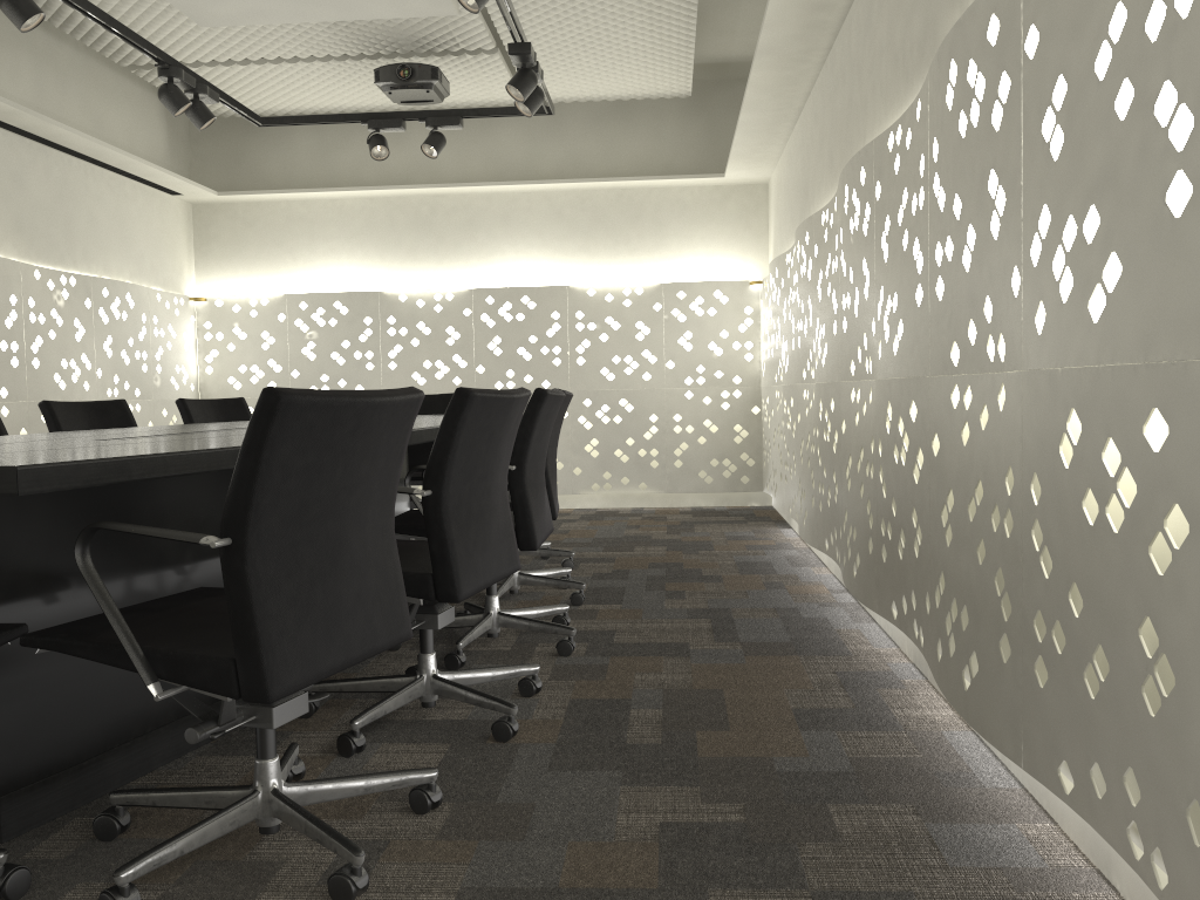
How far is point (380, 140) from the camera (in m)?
4.918
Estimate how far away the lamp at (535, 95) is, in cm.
424.2
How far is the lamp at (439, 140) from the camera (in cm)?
497.1
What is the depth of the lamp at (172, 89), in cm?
416.3
